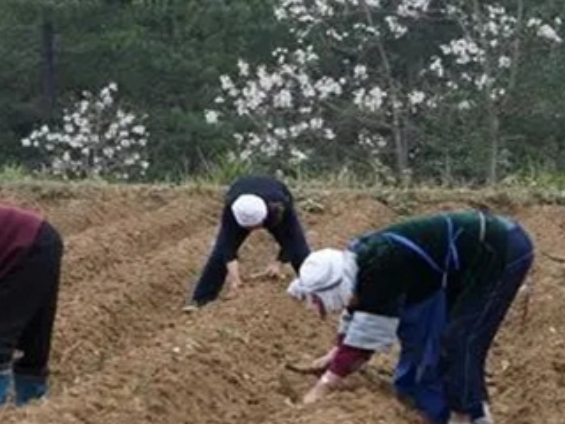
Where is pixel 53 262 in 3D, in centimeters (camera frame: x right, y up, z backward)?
(-115, -25, -736)

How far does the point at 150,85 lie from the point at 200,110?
123 cm

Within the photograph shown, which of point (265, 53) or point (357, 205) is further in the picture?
point (265, 53)

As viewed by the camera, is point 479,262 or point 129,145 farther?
point 129,145

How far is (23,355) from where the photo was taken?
7565mm

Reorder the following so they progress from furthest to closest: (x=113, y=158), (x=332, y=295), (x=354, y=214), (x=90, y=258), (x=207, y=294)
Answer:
(x=113, y=158) > (x=354, y=214) > (x=90, y=258) > (x=207, y=294) > (x=332, y=295)

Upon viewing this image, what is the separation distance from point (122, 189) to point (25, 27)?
45.7 ft

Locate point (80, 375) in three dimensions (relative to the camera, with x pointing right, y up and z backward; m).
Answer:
(-1.15, -0.93, -8.33)

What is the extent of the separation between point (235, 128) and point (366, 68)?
3.15 metres

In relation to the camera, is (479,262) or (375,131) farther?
(375,131)

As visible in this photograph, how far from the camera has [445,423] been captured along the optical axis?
7.13 metres

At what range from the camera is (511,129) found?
30812mm

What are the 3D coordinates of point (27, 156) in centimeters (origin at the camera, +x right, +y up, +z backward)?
(-549, 120, -3153)

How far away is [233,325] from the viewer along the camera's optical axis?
9.19m

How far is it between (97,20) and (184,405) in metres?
24.5

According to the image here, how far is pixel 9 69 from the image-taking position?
31.1 meters

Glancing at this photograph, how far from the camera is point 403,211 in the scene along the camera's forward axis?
16903 mm

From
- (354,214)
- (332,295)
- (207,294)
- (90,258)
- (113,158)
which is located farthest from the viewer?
(113,158)

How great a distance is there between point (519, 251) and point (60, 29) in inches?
992

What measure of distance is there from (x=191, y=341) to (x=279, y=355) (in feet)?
2.42

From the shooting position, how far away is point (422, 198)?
17.2 metres

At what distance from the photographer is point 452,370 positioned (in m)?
6.96

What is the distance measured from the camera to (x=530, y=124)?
99.8 ft
